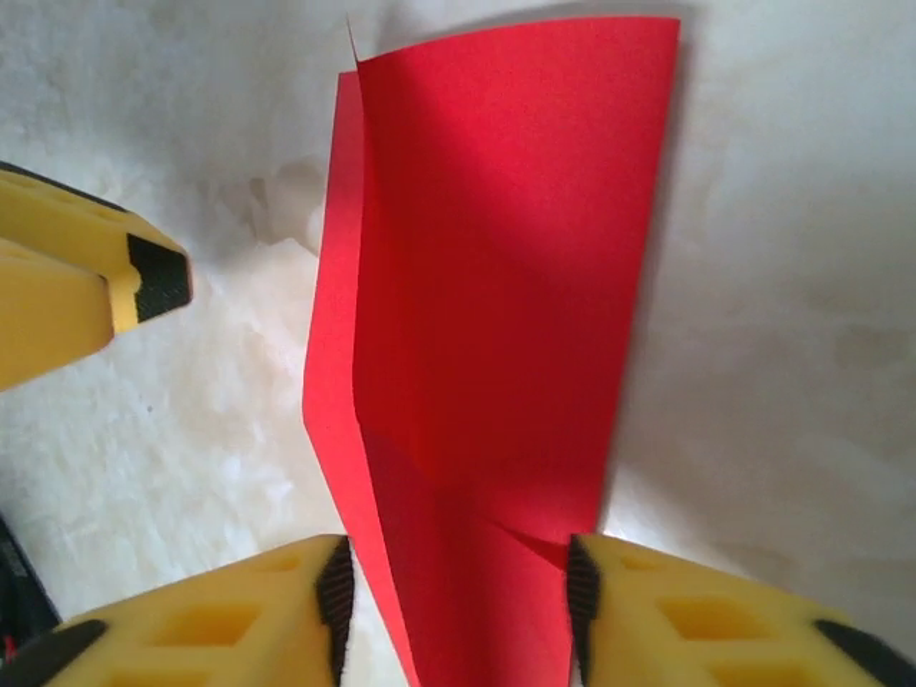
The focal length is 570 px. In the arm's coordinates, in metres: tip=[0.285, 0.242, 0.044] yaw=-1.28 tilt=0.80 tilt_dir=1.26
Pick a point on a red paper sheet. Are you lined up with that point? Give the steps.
Red paper sheet: at (491, 192)
Where the gripper would land if lowered straight down: (556, 516)
Gap right in the image ≈ -0.012 m
Gap up in the image ≈ 0.067 m
Image right, in the arm's axes = (cos(yaw), sin(yaw)) = (cos(-1.28), sin(-1.28)) = (0.287, -0.958)
Image up, in the arm's axes = (-sin(yaw), cos(yaw)) = (0.958, 0.287)
Move = gap right · image right + gap up · image up = -0.012 · (0.287, -0.958) + 0.067 · (0.958, 0.287) = (0.061, 0.031) m
Target = tip + move = (0.285, 0.242) + (0.061, 0.031) = (0.346, 0.273) m
Distance to move = √(0.061² + 0.031²) = 0.068 m
Lined up (within 0.02 m)? 0.068 ≥ 0.02, so no
